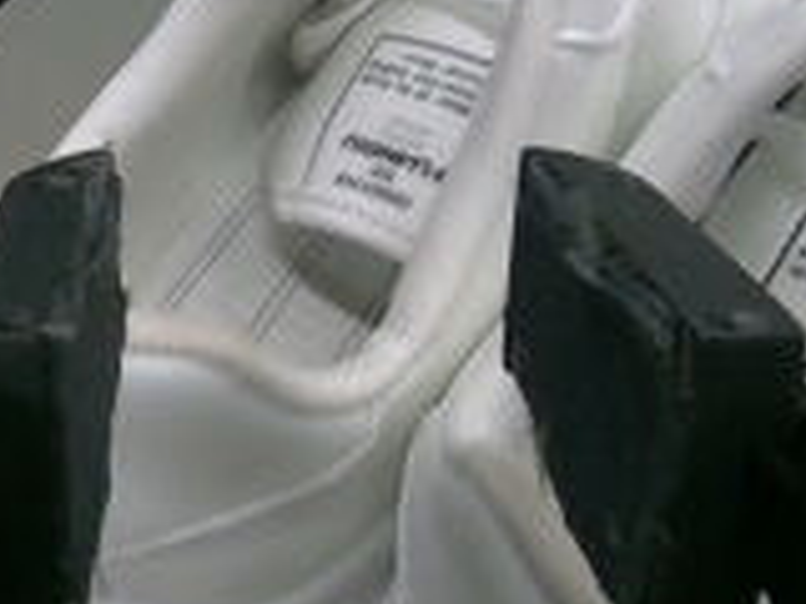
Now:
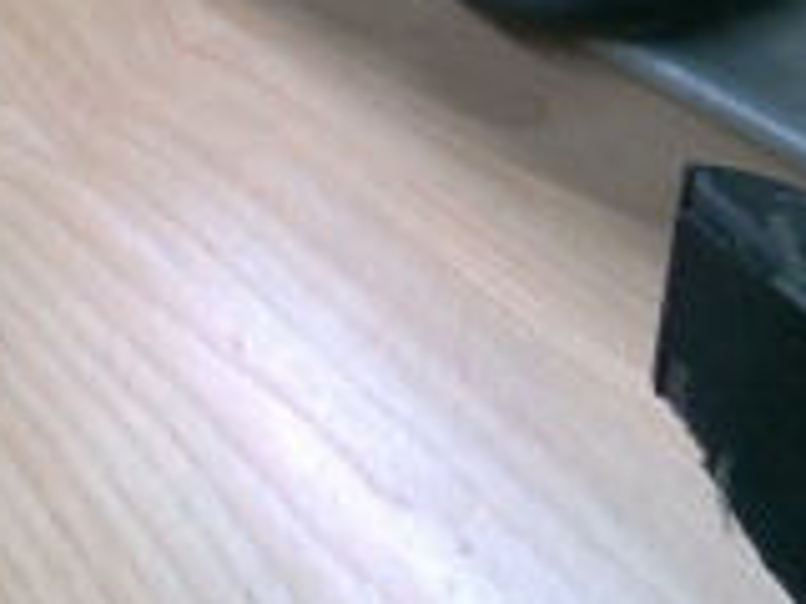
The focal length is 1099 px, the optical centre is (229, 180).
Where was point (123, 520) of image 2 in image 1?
out of view
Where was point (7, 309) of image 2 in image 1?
out of view
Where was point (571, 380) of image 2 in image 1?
out of view
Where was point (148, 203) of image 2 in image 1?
out of view
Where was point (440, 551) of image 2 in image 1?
out of view
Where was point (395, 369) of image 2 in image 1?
out of view
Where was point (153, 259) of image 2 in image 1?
out of view
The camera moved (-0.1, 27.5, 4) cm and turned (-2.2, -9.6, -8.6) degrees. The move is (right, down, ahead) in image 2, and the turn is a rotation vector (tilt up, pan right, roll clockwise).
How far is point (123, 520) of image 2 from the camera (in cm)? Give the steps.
In image 1: out of view, so can't triangulate
Depth by eye ≈ 22.3 cm
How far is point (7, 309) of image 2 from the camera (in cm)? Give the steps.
In image 1: out of view, so can't triangulate
Depth by eye ≈ 26.2 cm
